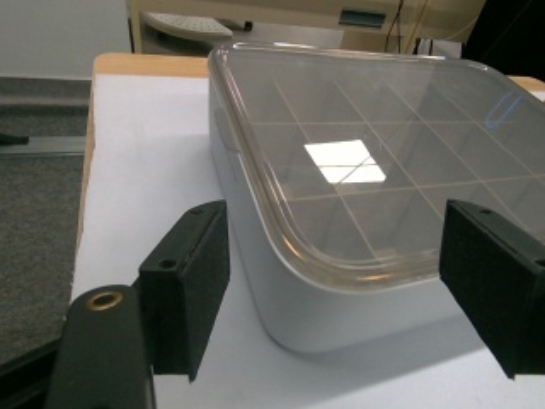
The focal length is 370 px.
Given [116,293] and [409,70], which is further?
[409,70]

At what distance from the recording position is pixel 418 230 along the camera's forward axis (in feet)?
0.73

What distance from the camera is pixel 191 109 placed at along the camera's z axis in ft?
1.25

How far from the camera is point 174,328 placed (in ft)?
0.23

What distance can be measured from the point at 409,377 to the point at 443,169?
0.15 m

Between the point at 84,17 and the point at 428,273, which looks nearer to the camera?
the point at 428,273

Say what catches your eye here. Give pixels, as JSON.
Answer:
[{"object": "clear lid", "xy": [413, 179]}]

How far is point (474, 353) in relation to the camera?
0.748 ft

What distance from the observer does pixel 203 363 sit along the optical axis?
0.20 m

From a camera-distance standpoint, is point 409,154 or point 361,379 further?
point 409,154

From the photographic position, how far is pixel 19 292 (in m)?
0.88

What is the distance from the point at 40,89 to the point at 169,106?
125.3 cm

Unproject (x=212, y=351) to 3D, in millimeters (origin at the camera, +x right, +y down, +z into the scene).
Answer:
(-33, 82, 207)

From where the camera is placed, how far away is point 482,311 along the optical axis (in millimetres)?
80

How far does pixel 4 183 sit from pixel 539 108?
1.27 metres

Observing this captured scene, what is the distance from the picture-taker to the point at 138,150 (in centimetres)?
32.1

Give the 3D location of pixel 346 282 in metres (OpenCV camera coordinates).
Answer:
(0.032, 0.033, 0.158)

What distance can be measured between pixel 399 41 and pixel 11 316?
1645 mm
